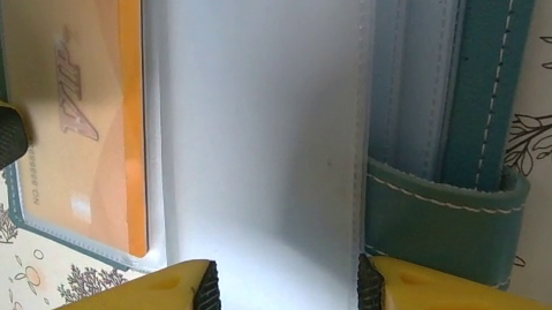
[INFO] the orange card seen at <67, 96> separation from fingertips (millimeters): 86
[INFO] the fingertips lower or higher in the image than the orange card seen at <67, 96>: lower
